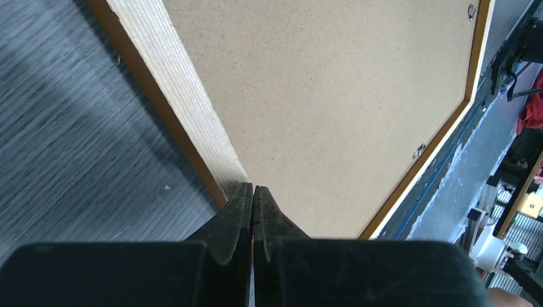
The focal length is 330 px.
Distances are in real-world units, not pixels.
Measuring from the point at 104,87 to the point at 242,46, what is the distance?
60 millimetres

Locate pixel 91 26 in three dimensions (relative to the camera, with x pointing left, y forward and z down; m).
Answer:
(0.057, 0.099, -0.040)

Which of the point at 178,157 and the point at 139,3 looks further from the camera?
the point at 178,157

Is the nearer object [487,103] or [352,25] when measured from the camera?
[352,25]

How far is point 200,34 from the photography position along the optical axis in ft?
0.40

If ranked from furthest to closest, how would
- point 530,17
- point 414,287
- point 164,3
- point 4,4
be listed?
point 530,17, point 164,3, point 4,4, point 414,287

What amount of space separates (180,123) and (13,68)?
52 mm

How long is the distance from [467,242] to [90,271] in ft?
3.80

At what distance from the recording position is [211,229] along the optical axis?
90 millimetres

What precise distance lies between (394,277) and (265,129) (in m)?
0.14

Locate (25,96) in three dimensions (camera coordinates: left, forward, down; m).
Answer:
(0.074, 0.093, -0.017)

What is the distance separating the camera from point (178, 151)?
0.14 metres

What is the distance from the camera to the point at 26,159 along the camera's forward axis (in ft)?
0.32

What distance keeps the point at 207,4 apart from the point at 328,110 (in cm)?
10.7

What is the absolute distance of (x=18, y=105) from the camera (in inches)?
3.64

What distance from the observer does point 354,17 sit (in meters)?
0.19

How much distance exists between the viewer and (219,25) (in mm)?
127

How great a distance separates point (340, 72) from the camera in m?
0.20

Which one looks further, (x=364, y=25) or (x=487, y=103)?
(x=487, y=103)

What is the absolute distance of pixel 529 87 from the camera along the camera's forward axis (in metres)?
0.73

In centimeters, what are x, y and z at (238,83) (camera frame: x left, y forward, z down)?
(1.5, 14.5, -3.1)

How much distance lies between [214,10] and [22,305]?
11.7 cm

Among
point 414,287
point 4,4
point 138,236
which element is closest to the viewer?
point 414,287
